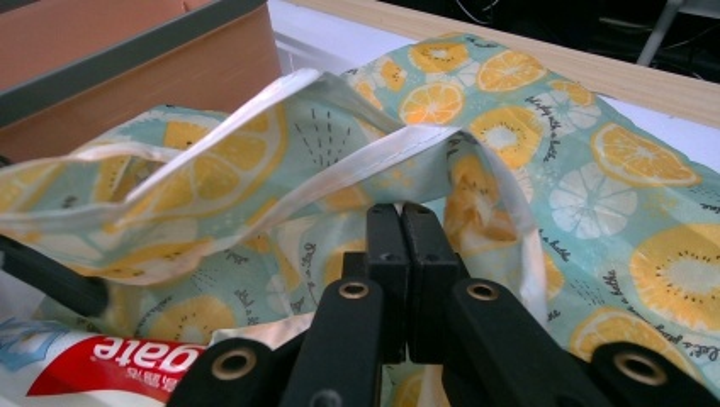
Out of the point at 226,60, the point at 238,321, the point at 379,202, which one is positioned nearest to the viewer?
the point at 379,202

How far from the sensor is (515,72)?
261mm

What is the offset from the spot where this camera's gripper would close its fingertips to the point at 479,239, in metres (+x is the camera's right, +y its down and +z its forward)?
(0.028, 0.003, 0.002)

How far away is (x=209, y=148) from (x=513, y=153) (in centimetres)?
18.5

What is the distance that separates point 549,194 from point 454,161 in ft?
0.439

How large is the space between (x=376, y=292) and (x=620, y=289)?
0.538ft

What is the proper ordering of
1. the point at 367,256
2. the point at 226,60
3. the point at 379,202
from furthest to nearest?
the point at 226,60, the point at 379,202, the point at 367,256

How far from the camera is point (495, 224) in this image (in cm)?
10.8

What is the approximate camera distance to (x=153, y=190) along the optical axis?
12.0 cm

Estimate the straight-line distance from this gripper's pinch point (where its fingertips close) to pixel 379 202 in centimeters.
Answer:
1.0

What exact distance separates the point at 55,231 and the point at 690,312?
0.254 m

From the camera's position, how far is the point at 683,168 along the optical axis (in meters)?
0.184

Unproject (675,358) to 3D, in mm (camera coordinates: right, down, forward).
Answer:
(129, 63, 150)

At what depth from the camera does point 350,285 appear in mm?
72

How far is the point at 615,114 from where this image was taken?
0.217m

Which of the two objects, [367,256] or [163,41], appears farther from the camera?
[163,41]

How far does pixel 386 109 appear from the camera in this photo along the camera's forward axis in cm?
28.7

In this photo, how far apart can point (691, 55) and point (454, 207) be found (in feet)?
5.948

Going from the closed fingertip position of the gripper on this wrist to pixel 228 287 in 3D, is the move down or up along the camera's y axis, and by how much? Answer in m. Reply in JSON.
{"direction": "down", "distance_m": 0.033}

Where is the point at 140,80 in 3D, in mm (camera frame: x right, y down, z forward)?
(-137, -78, 230)

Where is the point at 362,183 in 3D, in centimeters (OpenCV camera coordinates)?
(0.1, -0.6, 11.3)

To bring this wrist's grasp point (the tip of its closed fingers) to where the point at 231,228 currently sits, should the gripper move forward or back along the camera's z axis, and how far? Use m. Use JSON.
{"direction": "forward", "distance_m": 0.035}

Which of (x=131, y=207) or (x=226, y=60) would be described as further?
(x=226, y=60)

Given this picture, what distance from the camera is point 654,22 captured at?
126.3cm

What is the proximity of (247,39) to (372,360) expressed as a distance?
0.890 feet

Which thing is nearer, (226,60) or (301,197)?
(301,197)

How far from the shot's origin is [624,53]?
1325 millimetres
